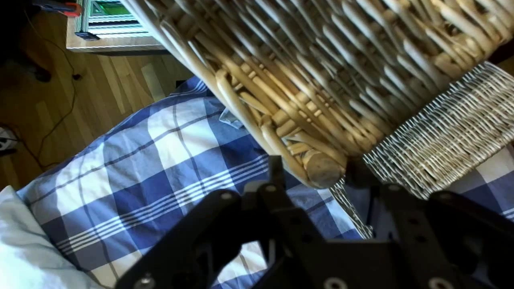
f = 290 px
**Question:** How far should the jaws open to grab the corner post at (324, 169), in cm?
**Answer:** Probably around 2 centimeters.

